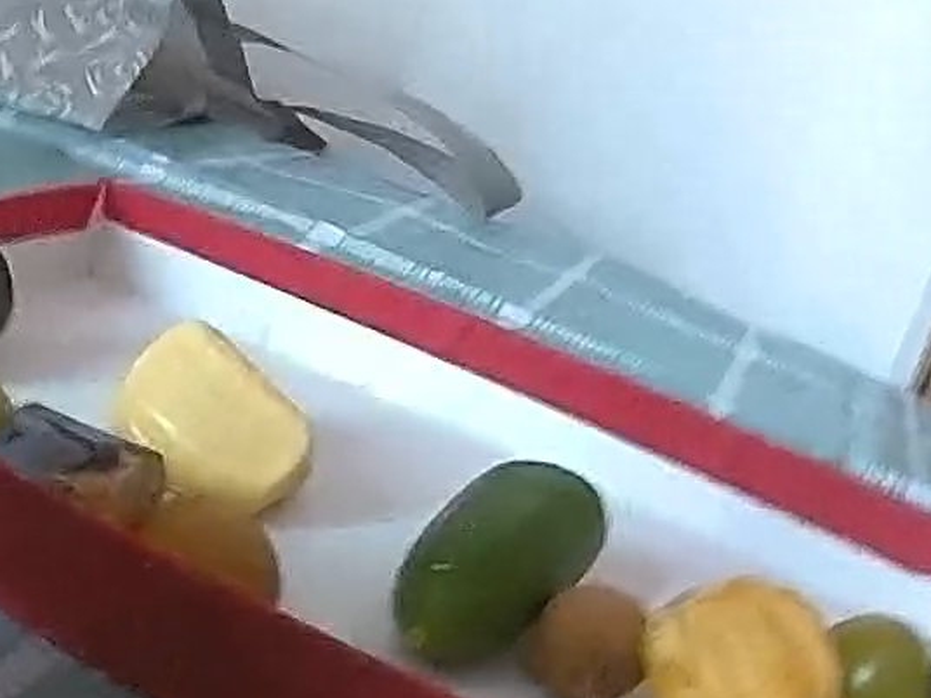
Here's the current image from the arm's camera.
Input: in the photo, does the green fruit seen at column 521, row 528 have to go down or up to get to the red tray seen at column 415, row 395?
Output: up
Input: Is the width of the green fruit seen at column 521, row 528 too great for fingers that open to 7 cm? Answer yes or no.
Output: No
